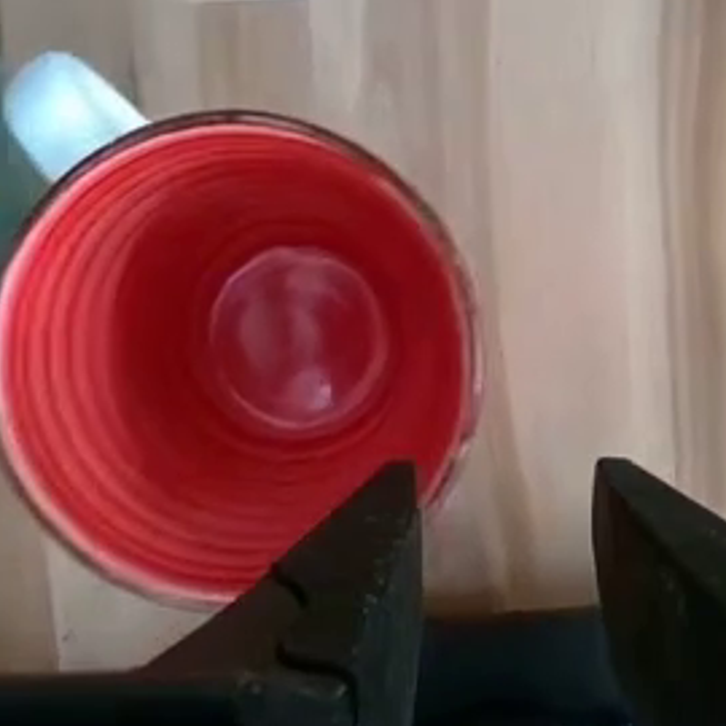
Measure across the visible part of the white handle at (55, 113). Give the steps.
Actual size ≈ 2.0 cm
Endpoints: (16, 140), (104, 82)
Size in pixels = sqrt((104 - 16)^2 + (140 - 82)^2) = 105 px
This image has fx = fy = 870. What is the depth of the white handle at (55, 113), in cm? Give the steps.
Distance = focal length * actual size / size in pixels = 870 * 2.0 / 105 = 16.6 cm
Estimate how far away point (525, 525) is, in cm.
26.0
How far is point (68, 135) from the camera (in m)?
0.16
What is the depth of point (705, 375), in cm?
25.9
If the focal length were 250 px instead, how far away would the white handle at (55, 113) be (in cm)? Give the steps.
Distance = focal length * actual size / size in pixels = 250 * 2.0 / 105 = 4.8 cm
